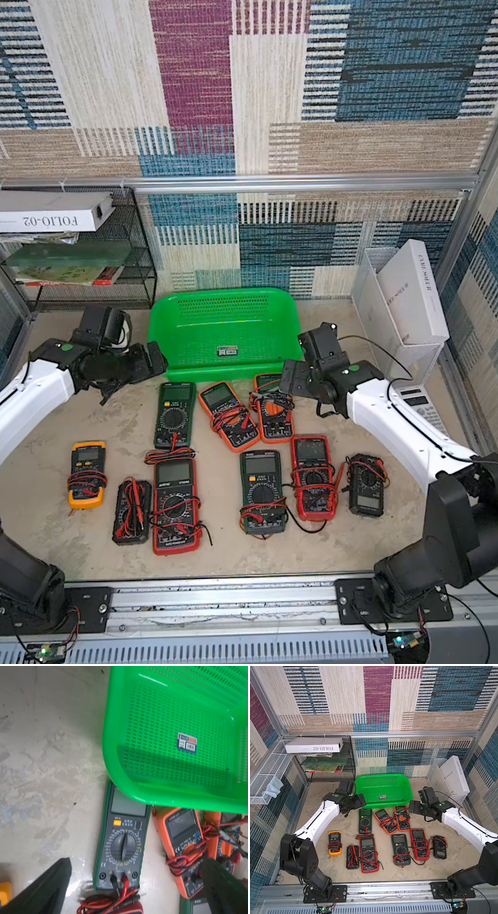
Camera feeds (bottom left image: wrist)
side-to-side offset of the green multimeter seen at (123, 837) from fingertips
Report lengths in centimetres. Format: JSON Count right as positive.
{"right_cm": -2.2}

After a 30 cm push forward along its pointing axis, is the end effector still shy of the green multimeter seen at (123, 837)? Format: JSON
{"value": false}

